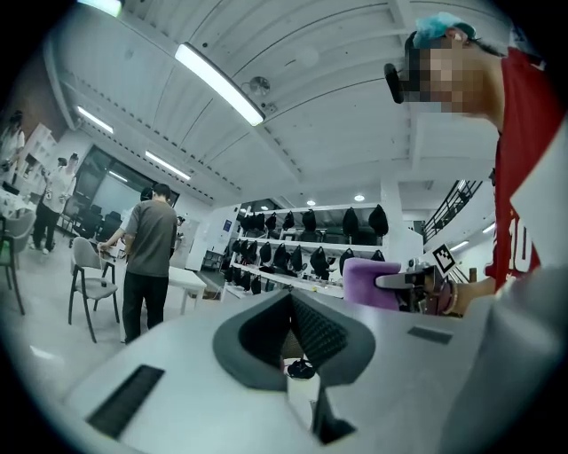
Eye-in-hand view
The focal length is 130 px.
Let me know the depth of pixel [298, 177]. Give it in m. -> Estimated at 2.453 m.
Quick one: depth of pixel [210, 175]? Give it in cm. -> It's about 293.3 cm away.
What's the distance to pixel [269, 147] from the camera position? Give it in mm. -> Somewhere near 1786 mm.
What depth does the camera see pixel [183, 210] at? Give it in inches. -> Around 144.5 in.
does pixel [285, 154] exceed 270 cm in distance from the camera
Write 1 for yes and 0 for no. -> 0
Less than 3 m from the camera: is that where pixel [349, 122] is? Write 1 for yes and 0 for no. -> 1
